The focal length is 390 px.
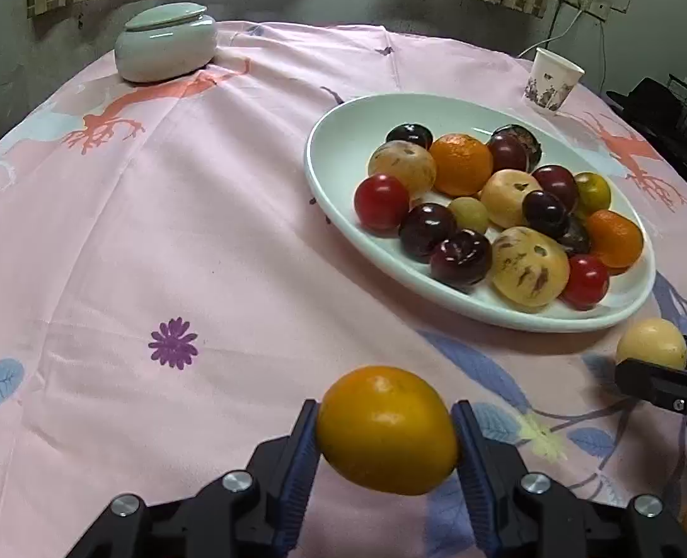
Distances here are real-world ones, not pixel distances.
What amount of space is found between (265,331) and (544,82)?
0.476 m

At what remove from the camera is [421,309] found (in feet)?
0.642

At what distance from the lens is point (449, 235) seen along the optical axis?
0.660 ft

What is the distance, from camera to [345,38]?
0.524 meters

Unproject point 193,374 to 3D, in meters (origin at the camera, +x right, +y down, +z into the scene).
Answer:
(-0.067, 0.041, 0.159)

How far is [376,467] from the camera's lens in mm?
92

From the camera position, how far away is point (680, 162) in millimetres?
773

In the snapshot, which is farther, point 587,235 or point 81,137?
point 81,137

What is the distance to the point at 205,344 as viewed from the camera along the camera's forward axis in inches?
6.69

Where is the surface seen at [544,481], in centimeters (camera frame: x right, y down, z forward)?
(4.4, 4.4, 6.9)

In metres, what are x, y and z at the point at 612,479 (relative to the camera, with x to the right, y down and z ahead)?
(0.128, 0.095, 0.134)

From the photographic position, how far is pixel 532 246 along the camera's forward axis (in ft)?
0.601

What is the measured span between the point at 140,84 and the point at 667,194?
65.7cm

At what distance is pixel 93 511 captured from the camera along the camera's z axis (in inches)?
4.35

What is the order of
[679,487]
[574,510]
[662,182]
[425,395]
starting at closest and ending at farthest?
1. [574,510]
2. [425,395]
3. [679,487]
4. [662,182]

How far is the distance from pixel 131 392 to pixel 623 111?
59.63 inches

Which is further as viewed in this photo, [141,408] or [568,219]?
[568,219]

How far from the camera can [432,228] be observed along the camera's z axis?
0.198 metres

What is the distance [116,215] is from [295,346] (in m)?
0.156

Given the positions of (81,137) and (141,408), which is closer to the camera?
(141,408)

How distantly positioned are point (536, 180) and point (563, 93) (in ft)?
0.992

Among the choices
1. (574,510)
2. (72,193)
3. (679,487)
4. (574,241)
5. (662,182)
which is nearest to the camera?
(574,510)

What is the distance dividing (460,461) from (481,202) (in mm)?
184
